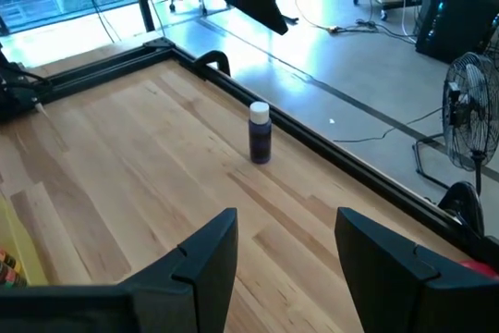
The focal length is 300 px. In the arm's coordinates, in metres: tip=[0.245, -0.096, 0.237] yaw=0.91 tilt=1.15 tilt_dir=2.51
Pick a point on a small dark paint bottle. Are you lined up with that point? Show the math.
Small dark paint bottle: pixel (260, 121)
Going straight down, the gripper lands: below the picture
Error right in the picture ≈ -0.027 m
Error up in the picture ≈ 0.283 m
Picture right, in the arm's axes = (cos(yaw), sin(yaw)) = (cos(0.91), sin(0.91)) = (0.614, 0.790)
Picture up, in the arm's axes = (-sin(yaw), cos(yaw)) = (-0.790, 0.614)
Move = error right × picture right + error up × picture up = -0.027 × (0.614, 0.790) + 0.283 × (-0.790, 0.614) = (-0.240, 0.152) m
Target = tip + move = (0.245, -0.096) + (-0.240, 0.152) = (0.005, 0.056) m
Distance to move = √((-0.240)² + 0.152²) = 0.284 m
Lined up (within 0.02 m)? 0.284 ≥ 0.02, so no
